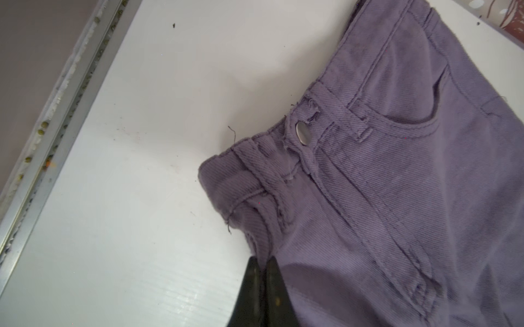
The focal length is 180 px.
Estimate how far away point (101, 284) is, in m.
0.140
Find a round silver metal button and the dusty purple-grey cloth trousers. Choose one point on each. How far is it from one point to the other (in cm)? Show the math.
Round silver metal button: pixel (302, 134), depth ~ 13.8 cm
Dusty purple-grey cloth trousers: pixel (397, 184), depth ~ 14.5 cm
Offset in the image plane ~ 8.5 cm
Depth offset = 14.5 - 13.8 = 0.7 cm
Straight-line distance = sqrt(offset in the image plane**2 + depth offset**2) = sqrt(8.5**2 + 0.7**2) = 8.5 cm
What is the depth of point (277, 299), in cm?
6.7
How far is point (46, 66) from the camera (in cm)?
16.6
